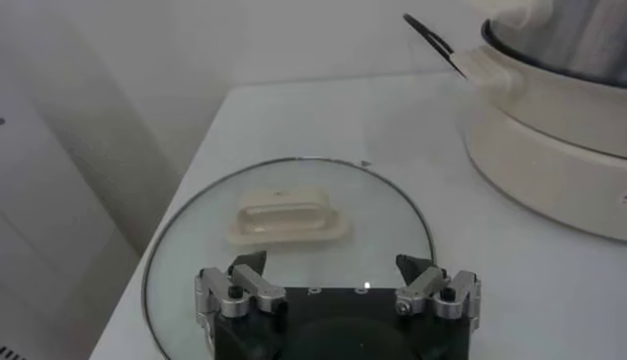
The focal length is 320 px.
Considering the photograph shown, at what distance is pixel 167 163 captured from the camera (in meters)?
0.76

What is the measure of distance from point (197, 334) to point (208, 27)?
513 mm

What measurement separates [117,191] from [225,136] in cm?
48.2

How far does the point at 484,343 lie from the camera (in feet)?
0.82

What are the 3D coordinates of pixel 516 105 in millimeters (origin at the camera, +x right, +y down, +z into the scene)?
(196, -74, 311)

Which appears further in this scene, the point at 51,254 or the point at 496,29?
the point at 51,254

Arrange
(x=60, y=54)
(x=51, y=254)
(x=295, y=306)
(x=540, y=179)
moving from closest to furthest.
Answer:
(x=295, y=306) → (x=540, y=179) → (x=51, y=254) → (x=60, y=54)

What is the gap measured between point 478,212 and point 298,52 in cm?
42.8

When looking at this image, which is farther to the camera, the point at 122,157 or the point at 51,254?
the point at 122,157

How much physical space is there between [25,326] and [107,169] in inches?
14.67

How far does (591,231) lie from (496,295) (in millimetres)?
124

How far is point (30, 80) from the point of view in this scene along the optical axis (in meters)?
0.63

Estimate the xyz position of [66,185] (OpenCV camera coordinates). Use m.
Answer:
(-0.445, 0.007, 0.569)

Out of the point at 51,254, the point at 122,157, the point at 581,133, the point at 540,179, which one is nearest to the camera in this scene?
the point at 581,133

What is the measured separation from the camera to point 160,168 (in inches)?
30.19

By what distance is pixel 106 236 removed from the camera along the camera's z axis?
67.1 centimetres

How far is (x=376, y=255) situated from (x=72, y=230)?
0.57m

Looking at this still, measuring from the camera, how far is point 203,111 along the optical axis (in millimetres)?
673

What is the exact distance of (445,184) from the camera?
1.281 ft

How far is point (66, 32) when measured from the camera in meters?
0.57

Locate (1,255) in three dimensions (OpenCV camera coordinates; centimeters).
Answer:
(-45.4, 10.8, 46.3)

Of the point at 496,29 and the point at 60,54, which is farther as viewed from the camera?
the point at 60,54

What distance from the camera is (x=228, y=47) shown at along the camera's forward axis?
23.40 inches
